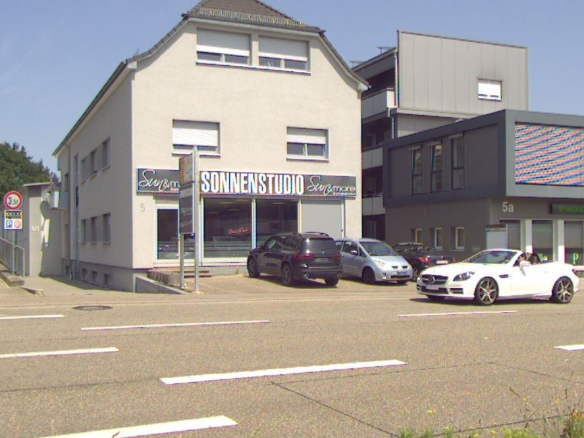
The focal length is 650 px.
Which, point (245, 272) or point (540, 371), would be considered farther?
point (245, 272)

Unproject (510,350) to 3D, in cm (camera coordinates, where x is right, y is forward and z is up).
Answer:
(277, 858, -163)

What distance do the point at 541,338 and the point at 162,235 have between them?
21.0 meters

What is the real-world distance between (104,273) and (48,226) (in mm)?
16986

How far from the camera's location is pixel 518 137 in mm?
30350

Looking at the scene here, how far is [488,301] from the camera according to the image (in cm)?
1493

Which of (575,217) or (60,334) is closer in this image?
(60,334)

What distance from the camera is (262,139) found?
26.1 metres

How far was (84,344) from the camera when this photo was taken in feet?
25.4

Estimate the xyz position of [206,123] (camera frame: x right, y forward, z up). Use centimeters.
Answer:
(-338, 2522, 358)

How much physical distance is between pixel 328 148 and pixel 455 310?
1552 cm

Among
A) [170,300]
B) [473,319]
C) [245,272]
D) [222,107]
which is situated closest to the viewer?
[473,319]

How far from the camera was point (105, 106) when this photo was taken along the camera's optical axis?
28.0m

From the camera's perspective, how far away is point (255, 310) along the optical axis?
38.4 ft

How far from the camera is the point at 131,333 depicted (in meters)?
8.82

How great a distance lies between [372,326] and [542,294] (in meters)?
8.62

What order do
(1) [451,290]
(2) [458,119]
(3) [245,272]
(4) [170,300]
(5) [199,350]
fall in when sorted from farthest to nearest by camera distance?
(2) [458,119] > (3) [245,272] > (1) [451,290] > (4) [170,300] > (5) [199,350]

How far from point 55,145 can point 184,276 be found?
1050 inches

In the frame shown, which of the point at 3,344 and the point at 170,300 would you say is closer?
the point at 3,344

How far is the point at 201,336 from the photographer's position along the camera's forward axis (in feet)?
28.5

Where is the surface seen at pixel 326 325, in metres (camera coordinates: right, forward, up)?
(0.52, 10.29, -1.62)

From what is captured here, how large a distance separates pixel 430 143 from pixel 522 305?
21831mm

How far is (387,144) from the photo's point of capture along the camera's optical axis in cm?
3807
